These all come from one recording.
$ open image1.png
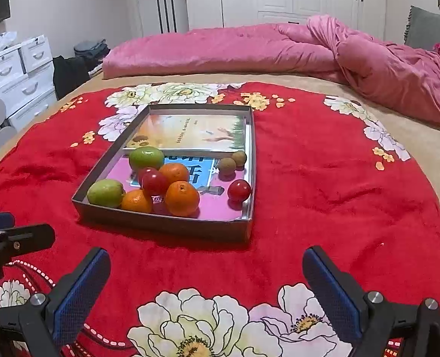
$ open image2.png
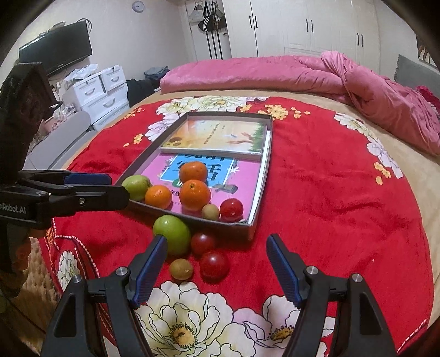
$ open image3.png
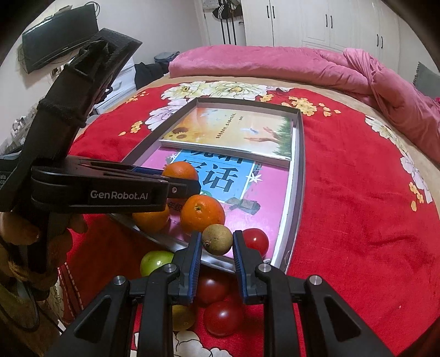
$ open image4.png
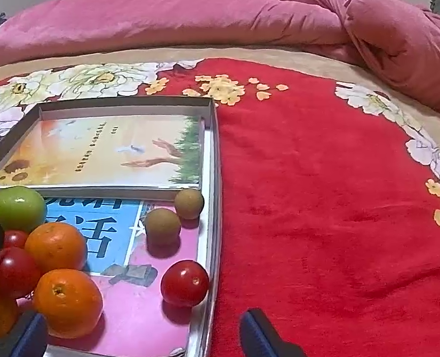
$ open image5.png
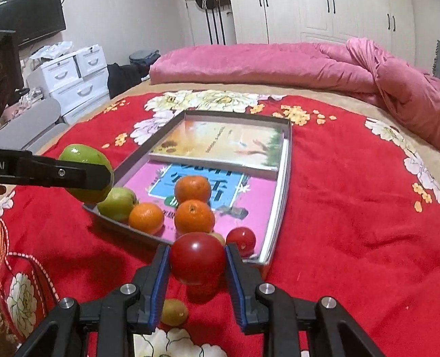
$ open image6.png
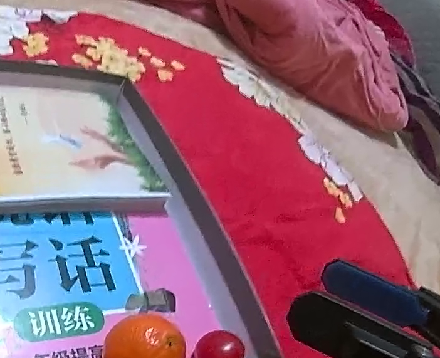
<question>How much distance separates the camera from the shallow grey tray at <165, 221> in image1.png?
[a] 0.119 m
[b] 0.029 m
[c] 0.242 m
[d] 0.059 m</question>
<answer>[c]</answer>
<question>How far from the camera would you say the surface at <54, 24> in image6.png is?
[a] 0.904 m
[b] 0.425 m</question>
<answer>[b]</answer>
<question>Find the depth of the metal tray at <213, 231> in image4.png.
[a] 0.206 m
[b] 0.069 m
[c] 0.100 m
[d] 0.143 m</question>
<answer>[a]</answer>
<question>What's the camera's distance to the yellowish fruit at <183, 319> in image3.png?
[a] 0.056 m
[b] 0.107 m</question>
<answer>[b]</answer>
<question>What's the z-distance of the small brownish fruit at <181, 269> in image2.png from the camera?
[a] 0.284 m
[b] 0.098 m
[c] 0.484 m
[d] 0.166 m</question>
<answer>[d]</answer>
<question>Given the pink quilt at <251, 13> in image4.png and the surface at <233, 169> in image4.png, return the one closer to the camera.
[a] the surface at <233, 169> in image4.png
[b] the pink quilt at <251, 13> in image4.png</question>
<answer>[a]</answer>
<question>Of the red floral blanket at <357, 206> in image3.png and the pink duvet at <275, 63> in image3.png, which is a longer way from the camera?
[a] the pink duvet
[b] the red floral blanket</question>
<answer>[a]</answer>
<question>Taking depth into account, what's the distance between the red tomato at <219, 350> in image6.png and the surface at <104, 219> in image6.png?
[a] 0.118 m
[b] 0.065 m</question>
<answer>[a]</answer>
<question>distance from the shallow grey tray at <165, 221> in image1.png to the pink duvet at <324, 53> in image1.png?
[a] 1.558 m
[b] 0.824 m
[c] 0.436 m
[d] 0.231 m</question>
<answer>[b]</answer>
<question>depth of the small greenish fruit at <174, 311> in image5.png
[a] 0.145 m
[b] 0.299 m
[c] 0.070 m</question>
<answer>[a]</answer>
